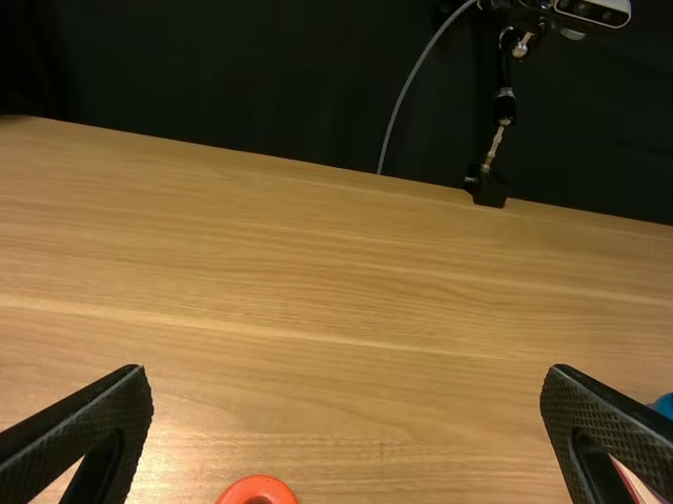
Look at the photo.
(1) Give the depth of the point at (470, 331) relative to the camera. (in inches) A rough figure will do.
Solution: ~14 in
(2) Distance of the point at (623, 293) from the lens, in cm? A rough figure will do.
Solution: ~46 cm
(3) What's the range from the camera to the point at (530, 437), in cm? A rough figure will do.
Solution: ~28 cm
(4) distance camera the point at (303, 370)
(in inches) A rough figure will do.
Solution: ~11 in
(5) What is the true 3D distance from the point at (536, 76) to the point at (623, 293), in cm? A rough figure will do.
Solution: ~36 cm
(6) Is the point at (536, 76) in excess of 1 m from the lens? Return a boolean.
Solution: false
